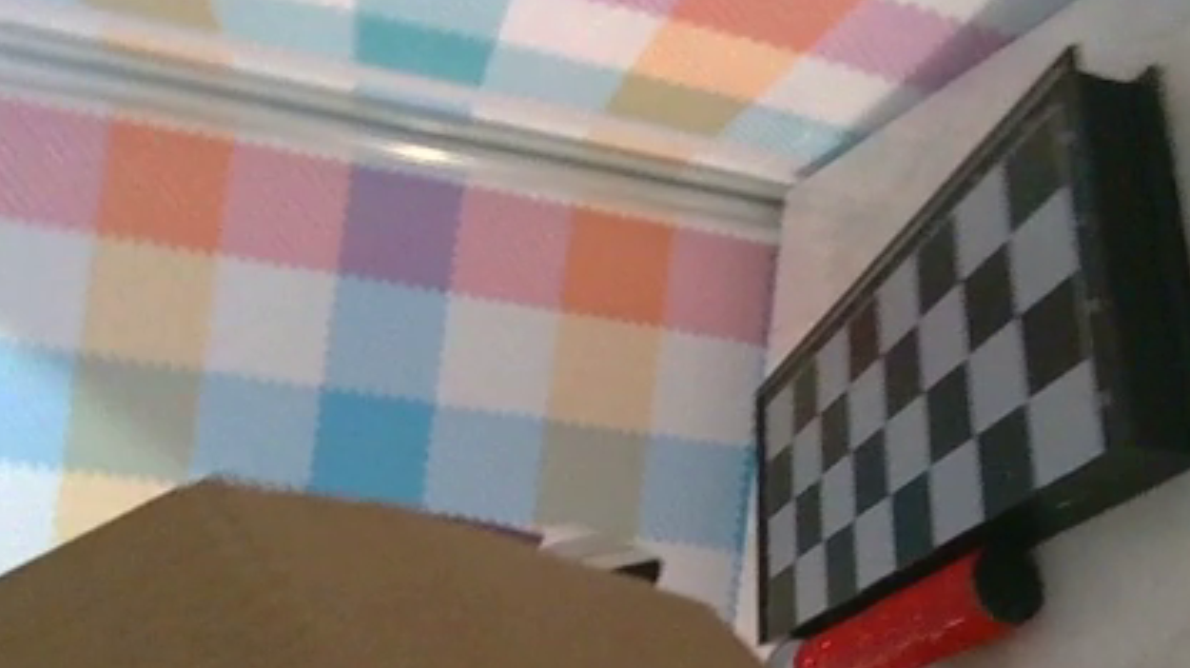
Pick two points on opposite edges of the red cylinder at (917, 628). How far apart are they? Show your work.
Real size ≈ 3.8 cm
Endpoints: (900, 592), (934, 661)
Apparent size = √((934 − 900)² + (661 − 592)²) = 77 px
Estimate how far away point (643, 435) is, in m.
0.93
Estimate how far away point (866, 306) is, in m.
0.63
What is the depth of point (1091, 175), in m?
0.44
